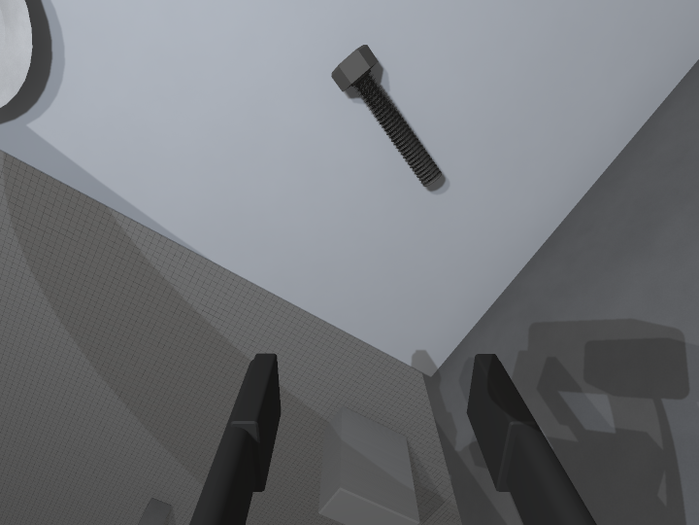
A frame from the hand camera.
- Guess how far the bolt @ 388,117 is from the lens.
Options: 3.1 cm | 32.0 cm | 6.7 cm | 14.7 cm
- 32.0 cm
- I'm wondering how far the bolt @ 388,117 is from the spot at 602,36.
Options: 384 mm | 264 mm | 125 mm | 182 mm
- 182 mm
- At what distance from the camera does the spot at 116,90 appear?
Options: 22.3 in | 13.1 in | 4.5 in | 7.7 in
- 13.1 in
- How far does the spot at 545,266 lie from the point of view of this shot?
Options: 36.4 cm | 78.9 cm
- 36.4 cm
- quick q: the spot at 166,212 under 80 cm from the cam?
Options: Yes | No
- Yes
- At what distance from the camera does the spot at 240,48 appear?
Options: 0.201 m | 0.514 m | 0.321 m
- 0.321 m
